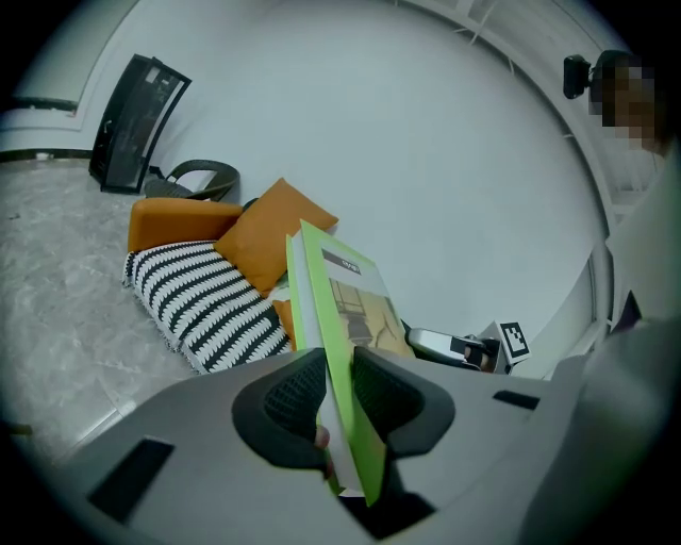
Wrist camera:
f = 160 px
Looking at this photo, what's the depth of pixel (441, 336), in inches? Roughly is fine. roughly 7 in
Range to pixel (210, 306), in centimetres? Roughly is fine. roughly 48 cm
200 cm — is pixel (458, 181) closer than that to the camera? yes
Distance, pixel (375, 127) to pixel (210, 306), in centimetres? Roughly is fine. roughly 120 cm
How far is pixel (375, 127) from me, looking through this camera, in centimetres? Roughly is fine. roughly 75 cm
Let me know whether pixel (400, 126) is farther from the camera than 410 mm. yes
